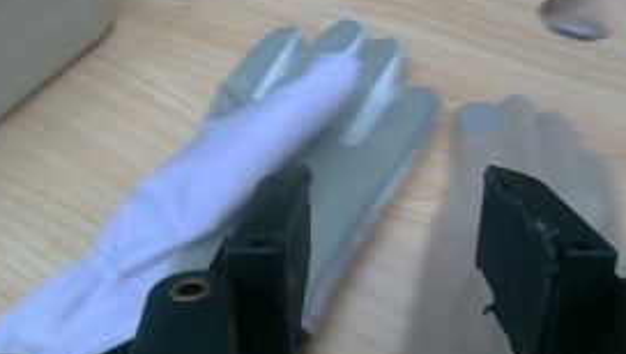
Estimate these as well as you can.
1. From where this photo was taken, how far away is the tan glove located at (537, 134) (cm)?
roughly 24 centimeters
2. From where this photo was taken, how far away is the spot at pixel (210, 54) (cm)?
roughly 32 centimeters
3. From where this photo was taken, how far away is the spot at pixel (383, 178) (cm)?
roughly 23 centimeters
4. From where this photo was taken, how far away is the spot at pixel (321, 109) (cm)?
roughly 21 centimeters
5. From where this photo was taken, how far away is the spot at pixel (60, 14) (cm)?
roughly 30 centimeters
